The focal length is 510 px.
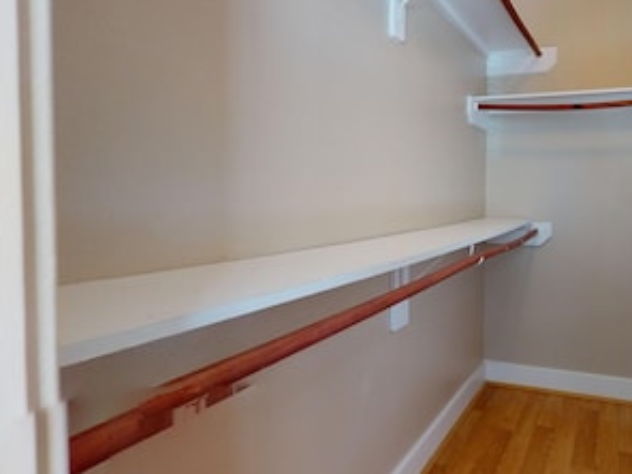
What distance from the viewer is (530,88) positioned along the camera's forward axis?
250cm

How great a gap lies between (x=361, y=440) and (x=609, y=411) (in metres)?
1.52

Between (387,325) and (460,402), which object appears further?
(460,402)

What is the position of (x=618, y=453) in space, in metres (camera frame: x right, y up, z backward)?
(1.26, -0.91, -1.94)

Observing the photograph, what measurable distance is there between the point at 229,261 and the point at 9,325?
78 cm

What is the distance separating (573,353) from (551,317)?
0.71ft

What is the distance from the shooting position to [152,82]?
876 mm

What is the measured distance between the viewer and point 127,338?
1.91ft

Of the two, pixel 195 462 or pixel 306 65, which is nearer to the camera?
pixel 195 462

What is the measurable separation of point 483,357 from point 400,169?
1521mm

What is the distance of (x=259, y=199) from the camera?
111 cm

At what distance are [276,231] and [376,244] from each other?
0.34m

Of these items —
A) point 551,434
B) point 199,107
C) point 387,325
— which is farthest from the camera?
point 551,434

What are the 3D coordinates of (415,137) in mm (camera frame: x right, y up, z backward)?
(377, 368, -1818)

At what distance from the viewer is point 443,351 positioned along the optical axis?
2181mm

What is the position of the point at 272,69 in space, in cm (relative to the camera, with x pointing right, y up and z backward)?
(-8, 36, -112)

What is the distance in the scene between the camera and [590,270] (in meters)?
2.42

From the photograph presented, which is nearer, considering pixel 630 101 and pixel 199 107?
pixel 199 107

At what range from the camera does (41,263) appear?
0.27 m

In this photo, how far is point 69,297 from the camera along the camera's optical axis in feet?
2.39

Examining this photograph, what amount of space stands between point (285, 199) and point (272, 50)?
0.33 meters

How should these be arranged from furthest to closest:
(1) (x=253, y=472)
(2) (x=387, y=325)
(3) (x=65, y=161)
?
(2) (x=387, y=325) → (1) (x=253, y=472) → (3) (x=65, y=161)

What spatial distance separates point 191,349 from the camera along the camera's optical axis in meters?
0.95
